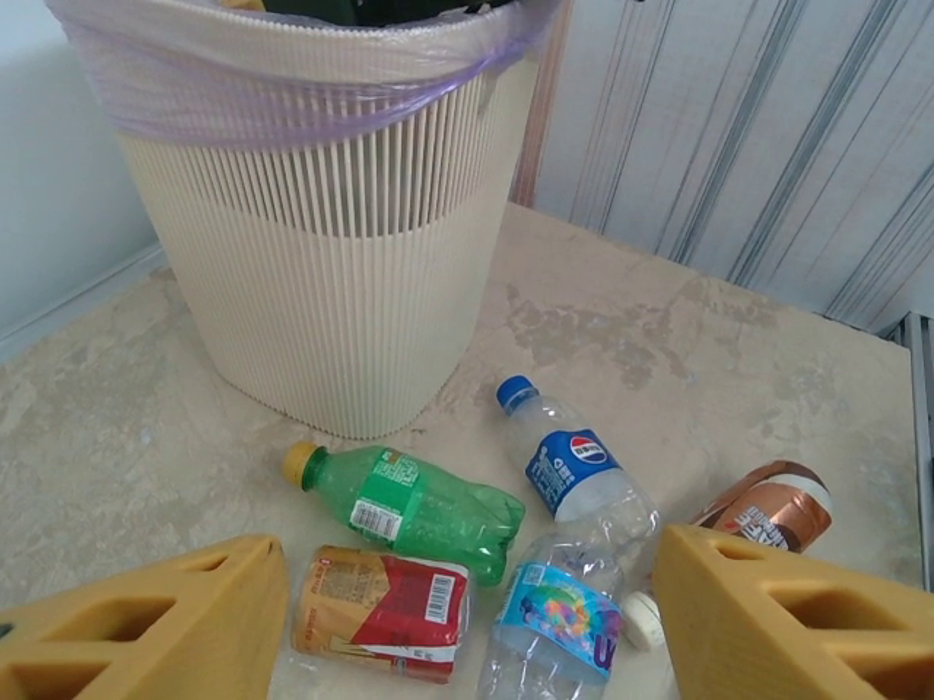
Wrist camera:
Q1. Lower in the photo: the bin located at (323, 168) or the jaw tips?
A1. The jaw tips.

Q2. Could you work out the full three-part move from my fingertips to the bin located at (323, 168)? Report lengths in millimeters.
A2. Left: 67 millimeters / up: 30 millimeters / forward: 207 millimeters.

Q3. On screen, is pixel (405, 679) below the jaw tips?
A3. Yes.

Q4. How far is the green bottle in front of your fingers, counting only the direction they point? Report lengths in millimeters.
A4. About 200 millimeters.

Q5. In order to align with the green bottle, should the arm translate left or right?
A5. Left.

